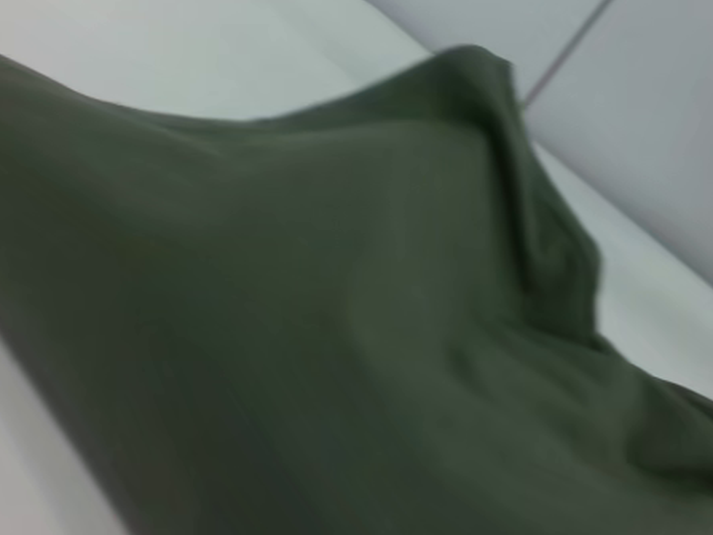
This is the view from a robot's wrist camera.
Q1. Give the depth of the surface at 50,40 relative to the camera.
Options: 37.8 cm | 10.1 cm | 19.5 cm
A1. 37.8 cm

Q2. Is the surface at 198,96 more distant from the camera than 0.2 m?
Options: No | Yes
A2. Yes

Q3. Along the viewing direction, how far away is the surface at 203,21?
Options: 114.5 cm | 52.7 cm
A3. 52.7 cm

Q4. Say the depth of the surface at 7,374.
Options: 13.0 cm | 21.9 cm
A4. 21.9 cm

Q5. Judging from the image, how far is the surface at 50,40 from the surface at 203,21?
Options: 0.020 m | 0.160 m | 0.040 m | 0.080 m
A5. 0.160 m

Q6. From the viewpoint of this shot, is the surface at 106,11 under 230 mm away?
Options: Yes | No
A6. No

